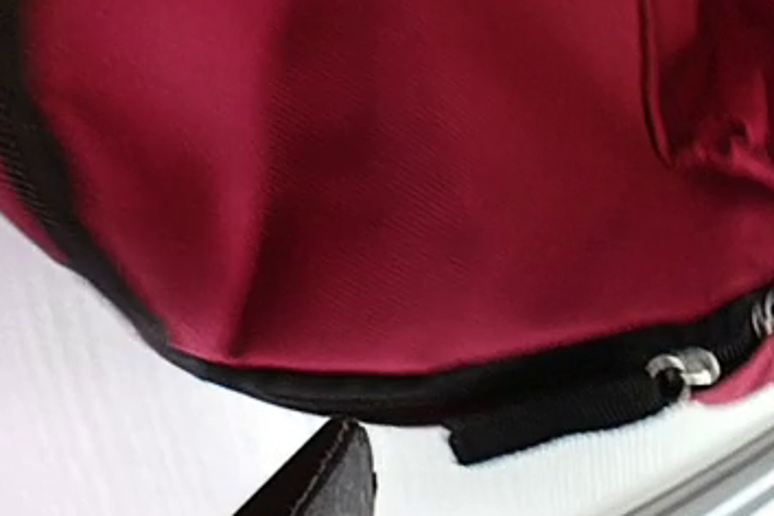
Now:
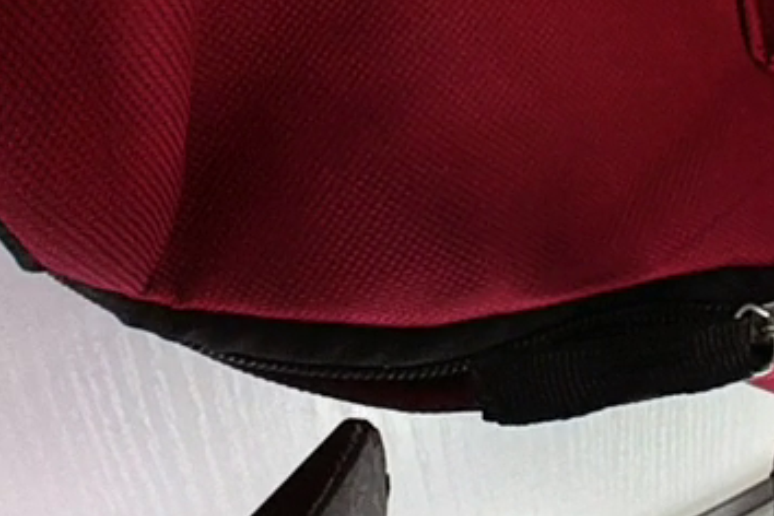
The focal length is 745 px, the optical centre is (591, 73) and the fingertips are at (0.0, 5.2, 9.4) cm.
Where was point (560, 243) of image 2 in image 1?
[517, 308]
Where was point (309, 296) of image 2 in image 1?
[332, 354]
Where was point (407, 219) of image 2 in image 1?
[398, 297]
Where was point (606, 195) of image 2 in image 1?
[550, 269]
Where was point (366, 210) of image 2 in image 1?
[369, 286]
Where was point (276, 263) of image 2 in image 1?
[306, 328]
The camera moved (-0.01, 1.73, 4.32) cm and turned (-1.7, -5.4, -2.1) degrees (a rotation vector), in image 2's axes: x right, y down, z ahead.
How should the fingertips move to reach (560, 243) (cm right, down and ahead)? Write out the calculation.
Same point in image 1: (517, 308)
Lens distortion: too large to triangulate
Depth ≈ 11.7 cm
Right of the camera = (x − centre x) × depth / focal length = (560 − 591) × 11.7 / 745 = -0.5 cm
Down from the camera = (y − centre y) × depth / focal length = (243 − 73) × 11.7 / 745 = 2.7 cm
From the fingertips = (right, down, depth) − fingertips = (-0.5, 2.7, 11.7) − (0.0, 5.2, 9.4) = (-0.5, -2.5, 2.3) cm
Between the fingers? no
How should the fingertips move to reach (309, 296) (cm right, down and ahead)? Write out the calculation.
Same point in image 1: (332, 354)
Lens distortion: too large to triangulate
Depth ≈ 9.7 cm
Right of the camera ≈ -4.0 cm
Down from the camera ≈ 3.1 cm
From the fingertips = (right, down, depth) − fingertips = (-4.0, 3.1, 9.7) − (0.0, 5.2, 9.4) = (-4.0, -2.1, 0.3) cm
Between the fingers? maybe
